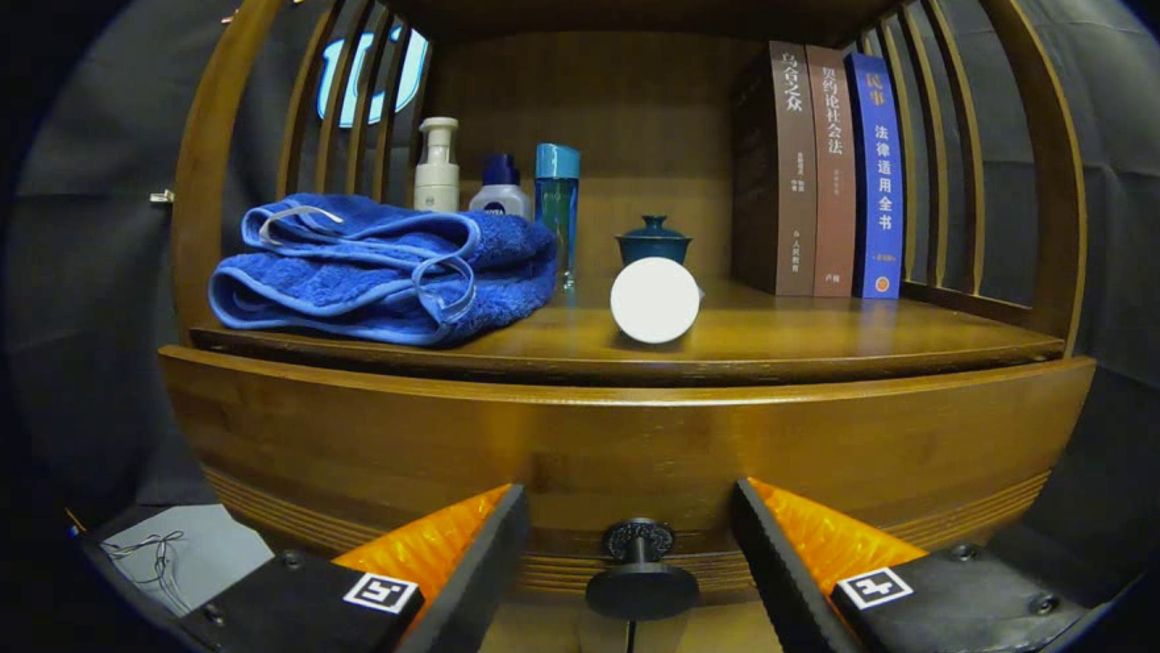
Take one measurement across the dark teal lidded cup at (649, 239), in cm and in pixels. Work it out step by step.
True size ≈ 6.4 cm
Opposite edges: (618, 241), (690, 238)
Apparent size = √((690 - 618)² + (241 - 238)²) = 72 px
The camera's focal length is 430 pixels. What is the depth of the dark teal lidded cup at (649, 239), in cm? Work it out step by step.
Distance = focal length · true size / apparent size = 430 · 6.4 / 72 = 38.2 cm
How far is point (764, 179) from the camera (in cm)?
35.8
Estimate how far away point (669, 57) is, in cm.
44.0
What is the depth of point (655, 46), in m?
0.436
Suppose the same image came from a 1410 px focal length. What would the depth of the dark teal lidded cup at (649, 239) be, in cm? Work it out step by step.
Distance = focal length · true size / apparent size = 1410 · 6.4 / 72 = 125.3 cm
